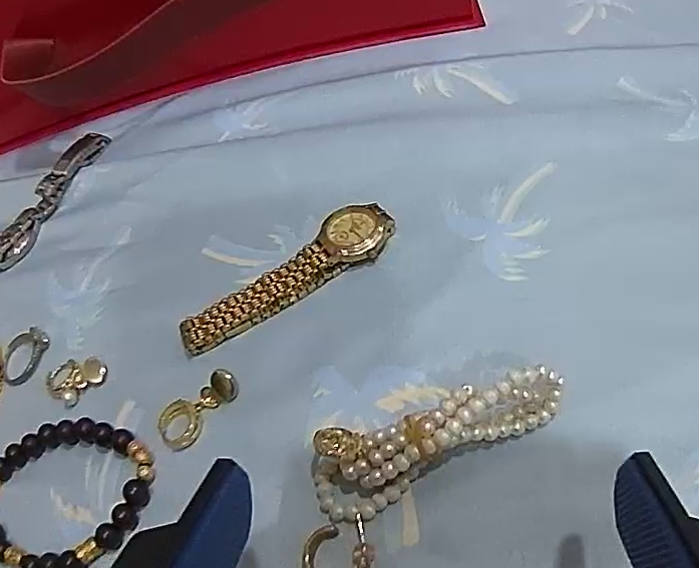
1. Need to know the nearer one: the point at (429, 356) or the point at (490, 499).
The point at (490, 499)
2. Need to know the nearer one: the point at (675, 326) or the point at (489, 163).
The point at (675, 326)
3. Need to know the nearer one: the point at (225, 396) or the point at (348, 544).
The point at (348, 544)
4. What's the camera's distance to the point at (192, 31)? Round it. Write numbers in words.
Twenty-seven centimetres
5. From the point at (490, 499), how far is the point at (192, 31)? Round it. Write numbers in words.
Twenty-three centimetres
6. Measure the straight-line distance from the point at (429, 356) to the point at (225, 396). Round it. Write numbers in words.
Six centimetres
